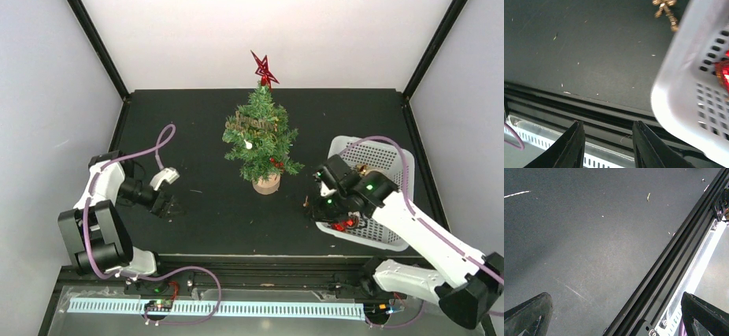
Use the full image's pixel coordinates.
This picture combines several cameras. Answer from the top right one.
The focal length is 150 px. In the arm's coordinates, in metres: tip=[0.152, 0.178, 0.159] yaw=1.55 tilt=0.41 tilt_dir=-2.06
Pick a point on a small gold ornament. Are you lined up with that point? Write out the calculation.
Small gold ornament: pixel (666, 3)
Spot straight below the gripper: (643, 72)
Gap right in the image ≈ 0.024 m
Gap up in the image ≈ 0.098 m
Image right, in the arm's axes = (cos(yaw), sin(yaw)) = (cos(1.55), sin(1.55)) = (0.021, 1.000)
Image up, in the arm's axes = (-sin(yaw), cos(yaw)) = (-1.000, 0.021)
Move = gap right · image right + gap up · image up = 0.024 · (0.021, 1.000) + 0.098 · (-1.000, 0.021) = (-0.097, 0.026) m
New position = tip + move = (0.152, 0.178) + (-0.097, 0.026) = (0.055, 0.204) m
Distance to move = √((-0.097)² + 0.026²) = 0.100 m
Lined up (within 0.02 m)? 0.100 ≥ 0.02, so no
